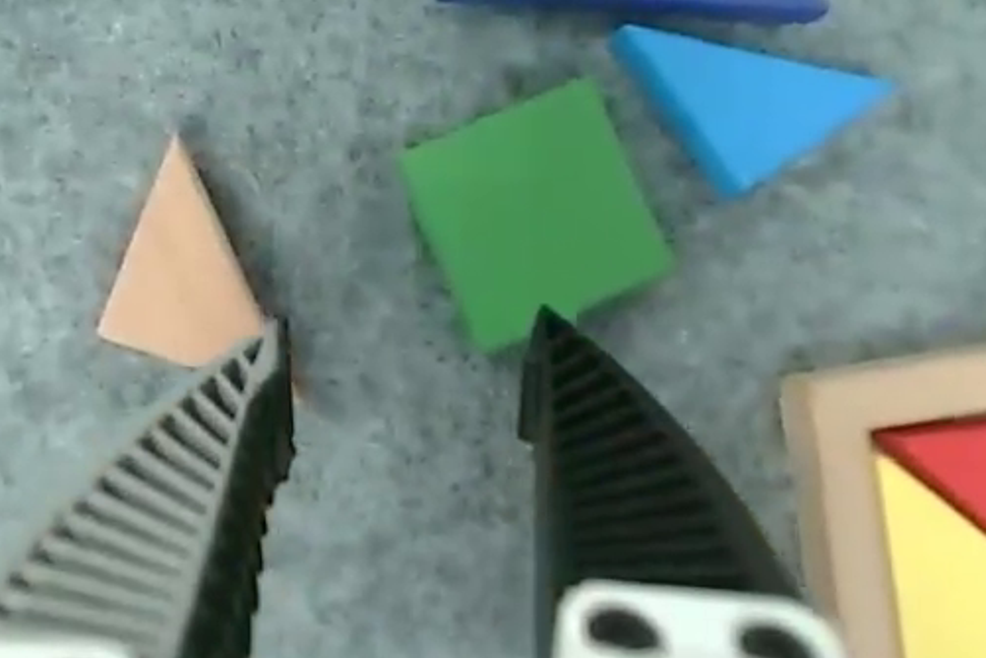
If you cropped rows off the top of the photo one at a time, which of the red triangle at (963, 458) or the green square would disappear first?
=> the green square
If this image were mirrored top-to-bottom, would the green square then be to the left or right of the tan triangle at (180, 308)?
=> right
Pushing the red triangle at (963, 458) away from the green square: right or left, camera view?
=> right
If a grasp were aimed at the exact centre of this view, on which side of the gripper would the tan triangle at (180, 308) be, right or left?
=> left
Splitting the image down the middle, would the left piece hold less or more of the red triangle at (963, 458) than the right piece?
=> less
